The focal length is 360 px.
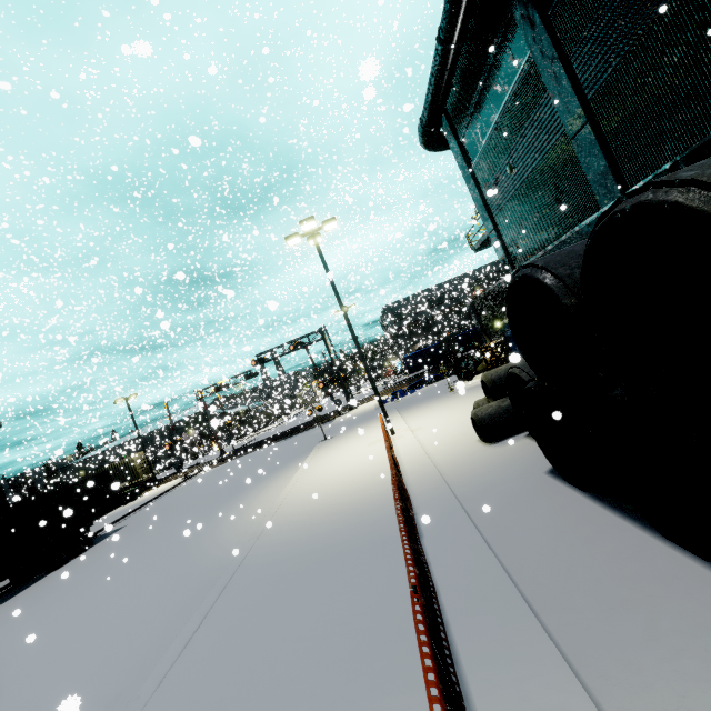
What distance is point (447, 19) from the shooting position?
41.7ft

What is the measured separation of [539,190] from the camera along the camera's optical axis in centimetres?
1419

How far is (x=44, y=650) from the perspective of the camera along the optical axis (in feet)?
27.5

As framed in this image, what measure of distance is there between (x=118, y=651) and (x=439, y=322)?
75.0 metres

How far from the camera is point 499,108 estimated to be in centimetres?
1480

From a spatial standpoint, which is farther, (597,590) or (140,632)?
(140,632)

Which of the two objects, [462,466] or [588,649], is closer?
[588,649]

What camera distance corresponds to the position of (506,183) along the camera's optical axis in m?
16.2

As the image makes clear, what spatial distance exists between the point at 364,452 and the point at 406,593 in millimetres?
9570

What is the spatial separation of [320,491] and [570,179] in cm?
1359

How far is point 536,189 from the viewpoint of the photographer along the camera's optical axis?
14.4 metres

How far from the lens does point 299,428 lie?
39125 mm

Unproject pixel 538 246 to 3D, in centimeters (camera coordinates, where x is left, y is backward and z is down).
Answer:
(-808, -1573, -484)

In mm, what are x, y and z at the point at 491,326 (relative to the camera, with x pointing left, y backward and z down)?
(-9451, -24688, -2044)

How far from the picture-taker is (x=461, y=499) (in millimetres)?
7254

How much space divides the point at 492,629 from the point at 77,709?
159 inches

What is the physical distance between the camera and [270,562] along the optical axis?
297 inches

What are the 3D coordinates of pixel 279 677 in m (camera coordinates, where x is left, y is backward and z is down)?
(0.91, -4.23, 3.83)

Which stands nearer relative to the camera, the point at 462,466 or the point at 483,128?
the point at 462,466

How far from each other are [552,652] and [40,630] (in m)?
13.4

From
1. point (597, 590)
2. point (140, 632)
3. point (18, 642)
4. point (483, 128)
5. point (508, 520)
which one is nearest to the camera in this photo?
point (597, 590)

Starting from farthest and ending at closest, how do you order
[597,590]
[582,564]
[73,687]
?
[73,687] > [582,564] > [597,590]

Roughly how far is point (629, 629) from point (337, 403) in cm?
3120
